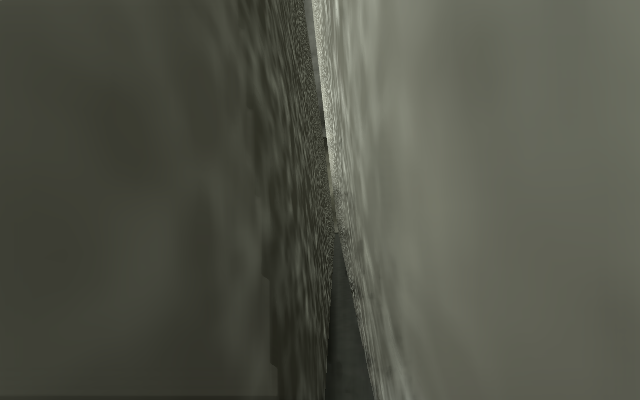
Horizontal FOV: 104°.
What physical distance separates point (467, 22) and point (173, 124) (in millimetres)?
113

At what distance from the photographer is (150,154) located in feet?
0.313

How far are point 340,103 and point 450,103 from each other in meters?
0.404

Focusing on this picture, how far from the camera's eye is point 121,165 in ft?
0.267

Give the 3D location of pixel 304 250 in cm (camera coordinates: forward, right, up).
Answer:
(48.6, -3.0, -9.7)

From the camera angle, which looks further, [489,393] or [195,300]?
[195,300]

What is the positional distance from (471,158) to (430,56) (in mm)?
36

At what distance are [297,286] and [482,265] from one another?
0.333m

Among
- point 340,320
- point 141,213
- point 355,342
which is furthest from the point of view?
point 340,320

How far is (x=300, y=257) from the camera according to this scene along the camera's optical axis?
42.6cm

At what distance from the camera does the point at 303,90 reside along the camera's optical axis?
1040mm

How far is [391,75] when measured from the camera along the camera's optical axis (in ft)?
0.379

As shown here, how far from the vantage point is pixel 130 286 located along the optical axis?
0.260 feet

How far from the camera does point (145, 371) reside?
0.266 ft

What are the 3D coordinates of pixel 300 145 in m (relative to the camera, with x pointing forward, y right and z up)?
(0.651, -0.050, 0.141)

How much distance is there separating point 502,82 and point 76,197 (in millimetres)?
101

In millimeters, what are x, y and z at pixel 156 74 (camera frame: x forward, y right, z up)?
(105, -68, 52)

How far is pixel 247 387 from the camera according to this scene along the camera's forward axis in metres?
0.156

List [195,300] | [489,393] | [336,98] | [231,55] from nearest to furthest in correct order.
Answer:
[489,393], [195,300], [231,55], [336,98]

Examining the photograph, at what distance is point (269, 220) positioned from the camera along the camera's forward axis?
0.839 ft

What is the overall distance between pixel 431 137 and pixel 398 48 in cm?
4.6

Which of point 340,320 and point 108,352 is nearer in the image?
point 108,352

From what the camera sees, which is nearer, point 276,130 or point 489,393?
point 489,393
